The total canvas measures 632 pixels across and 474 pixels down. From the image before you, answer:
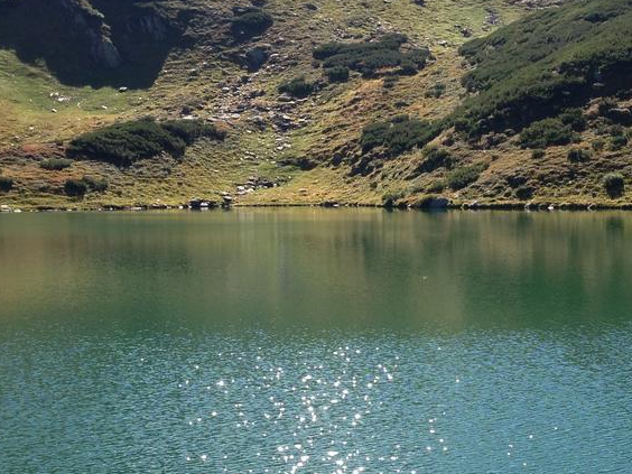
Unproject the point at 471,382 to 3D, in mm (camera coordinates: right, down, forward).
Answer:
(5287, 4984, 34721)

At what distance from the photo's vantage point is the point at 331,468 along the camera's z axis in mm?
25228

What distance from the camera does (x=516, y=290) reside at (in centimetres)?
5577

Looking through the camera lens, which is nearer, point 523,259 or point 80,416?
point 80,416

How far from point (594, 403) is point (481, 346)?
10.4 meters

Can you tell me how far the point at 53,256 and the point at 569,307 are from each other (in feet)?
146

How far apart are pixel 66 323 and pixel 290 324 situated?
1031 cm

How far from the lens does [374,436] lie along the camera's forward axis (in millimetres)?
28200

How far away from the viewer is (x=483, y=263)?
6793 centimetres

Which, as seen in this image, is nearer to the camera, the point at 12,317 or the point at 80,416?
the point at 80,416

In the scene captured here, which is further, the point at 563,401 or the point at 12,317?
the point at 12,317

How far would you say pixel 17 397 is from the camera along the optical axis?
34254mm

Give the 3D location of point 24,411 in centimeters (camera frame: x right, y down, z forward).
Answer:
(-872, 530, 3226)

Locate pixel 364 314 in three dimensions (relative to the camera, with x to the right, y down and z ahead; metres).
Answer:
(2.40, 3.79, 50.39)

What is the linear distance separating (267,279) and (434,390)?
31665mm

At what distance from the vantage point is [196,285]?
62243 millimetres

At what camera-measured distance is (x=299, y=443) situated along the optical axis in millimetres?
27638

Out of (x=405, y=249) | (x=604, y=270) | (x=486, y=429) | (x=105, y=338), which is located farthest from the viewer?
(x=405, y=249)

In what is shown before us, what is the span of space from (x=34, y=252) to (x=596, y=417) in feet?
202

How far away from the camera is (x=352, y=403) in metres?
32.1

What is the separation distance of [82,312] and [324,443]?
2758 centimetres

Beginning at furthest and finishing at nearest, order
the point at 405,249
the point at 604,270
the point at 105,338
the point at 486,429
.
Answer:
the point at 405,249
the point at 604,270
the point at 105,338
the point at 486,429

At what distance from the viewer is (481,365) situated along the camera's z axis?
123 ft
